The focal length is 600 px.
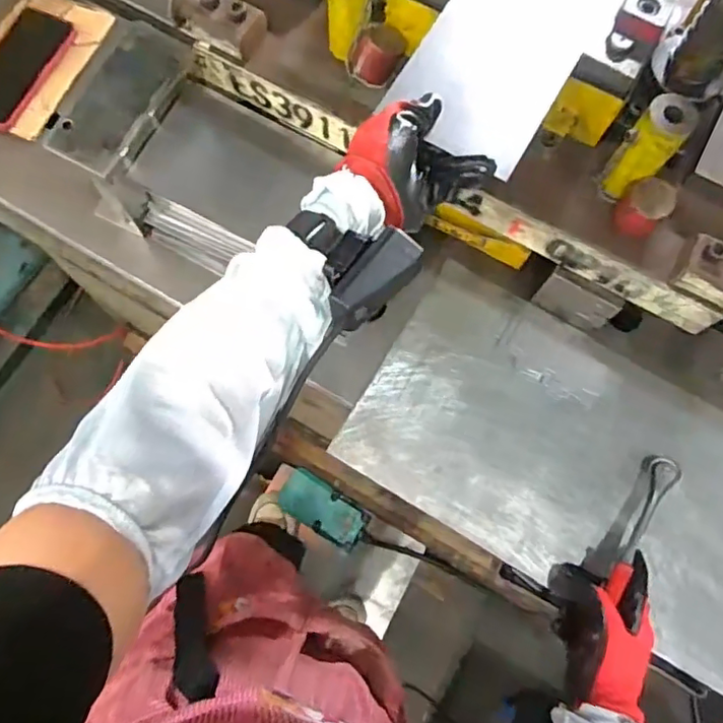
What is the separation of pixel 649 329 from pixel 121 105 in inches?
23.99

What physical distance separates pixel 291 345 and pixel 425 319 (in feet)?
1.013

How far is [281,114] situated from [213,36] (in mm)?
95

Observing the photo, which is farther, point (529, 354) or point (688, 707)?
point (688, 707)

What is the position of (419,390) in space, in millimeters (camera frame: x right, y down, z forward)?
(63, 31, 646)

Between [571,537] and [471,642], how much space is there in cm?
107.2

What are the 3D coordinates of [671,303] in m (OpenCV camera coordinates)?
(0.287, -0.054, 0.550)

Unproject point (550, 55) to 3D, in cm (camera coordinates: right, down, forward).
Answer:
(16.0, -25.9, 50.4)

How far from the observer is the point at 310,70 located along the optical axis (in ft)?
1.937

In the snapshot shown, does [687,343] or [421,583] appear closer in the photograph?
[687,343]

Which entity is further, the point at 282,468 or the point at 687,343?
the point at 282,468

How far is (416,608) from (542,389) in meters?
0.913

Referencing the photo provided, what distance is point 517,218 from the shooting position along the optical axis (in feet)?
1.899

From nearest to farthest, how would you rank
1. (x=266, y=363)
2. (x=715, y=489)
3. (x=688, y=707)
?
(x=266, y=363) < (x=715, y=489) < (x=688, y=707)

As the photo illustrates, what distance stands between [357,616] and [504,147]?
3.729 feet

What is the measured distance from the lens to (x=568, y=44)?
1.660 ft

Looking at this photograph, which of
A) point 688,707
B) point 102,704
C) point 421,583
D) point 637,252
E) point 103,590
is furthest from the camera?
point 688,707

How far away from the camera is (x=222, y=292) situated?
37.0 centimetres

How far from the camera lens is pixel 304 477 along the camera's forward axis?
1.315 metres

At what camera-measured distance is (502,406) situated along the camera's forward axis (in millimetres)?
647

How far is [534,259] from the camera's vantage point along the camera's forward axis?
665mm

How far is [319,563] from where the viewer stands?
1.413 meters

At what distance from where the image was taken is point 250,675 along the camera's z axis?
1.523 ft
